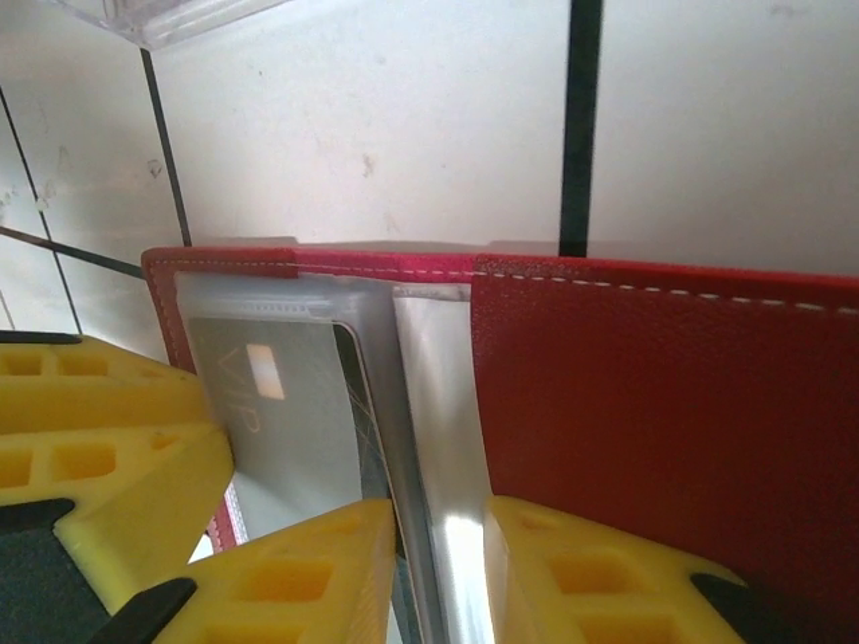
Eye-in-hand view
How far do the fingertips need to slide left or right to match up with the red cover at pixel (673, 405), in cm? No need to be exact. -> Right by 3 cm.
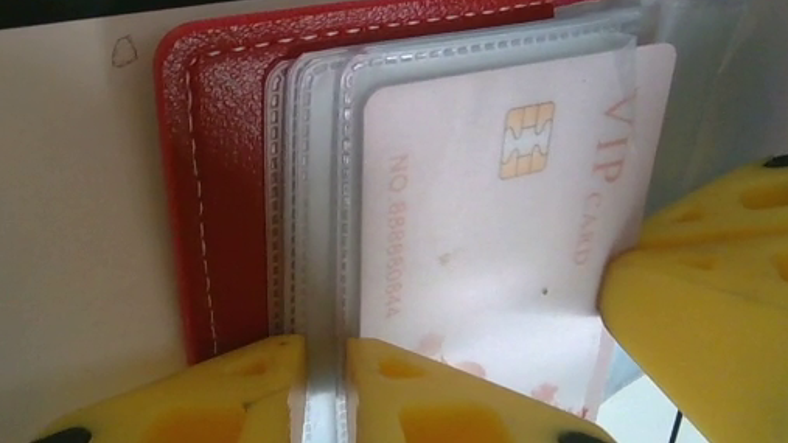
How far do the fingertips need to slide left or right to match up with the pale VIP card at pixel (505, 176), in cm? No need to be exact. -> Right by 3 cm.
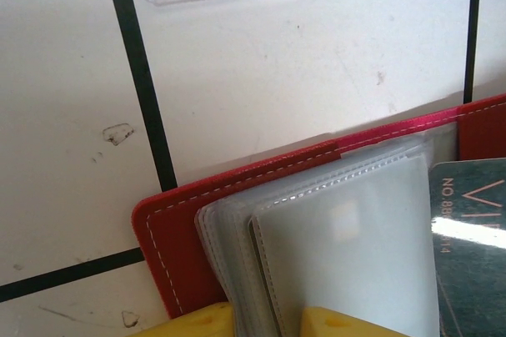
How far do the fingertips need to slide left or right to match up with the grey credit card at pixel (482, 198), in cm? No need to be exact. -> Right by 6 cm.
